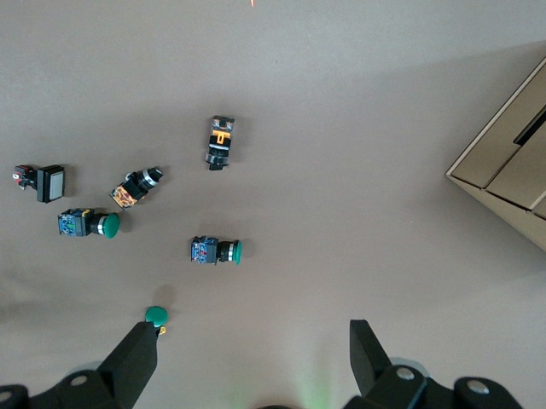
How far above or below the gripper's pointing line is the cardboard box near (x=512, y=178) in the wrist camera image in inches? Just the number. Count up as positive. +2.6
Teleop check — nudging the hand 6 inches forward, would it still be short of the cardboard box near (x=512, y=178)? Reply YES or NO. YES
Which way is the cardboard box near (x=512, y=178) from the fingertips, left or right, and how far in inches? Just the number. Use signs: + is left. -12.2
